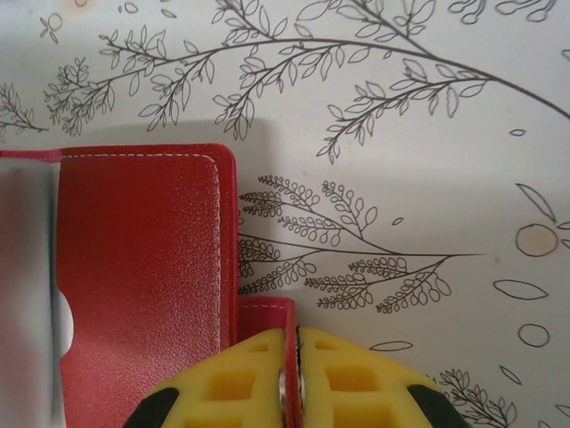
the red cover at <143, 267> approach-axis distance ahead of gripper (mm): 9
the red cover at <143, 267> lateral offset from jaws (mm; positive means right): -40
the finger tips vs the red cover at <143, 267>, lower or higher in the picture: lower
